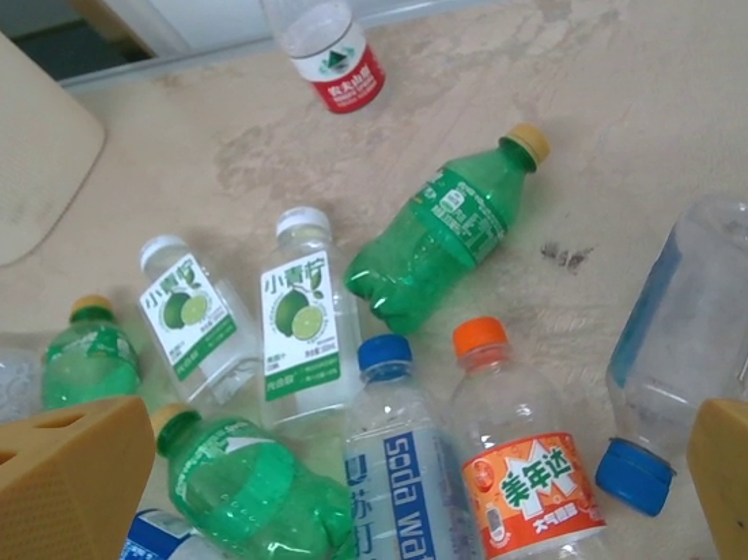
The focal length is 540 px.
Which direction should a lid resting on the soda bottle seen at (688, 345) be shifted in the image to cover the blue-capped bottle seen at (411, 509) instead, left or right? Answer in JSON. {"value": "left"}
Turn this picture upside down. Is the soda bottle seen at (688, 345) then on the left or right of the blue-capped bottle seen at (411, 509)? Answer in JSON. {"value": "left"}
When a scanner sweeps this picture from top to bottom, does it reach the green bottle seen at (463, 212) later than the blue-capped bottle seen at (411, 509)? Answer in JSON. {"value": "no"}
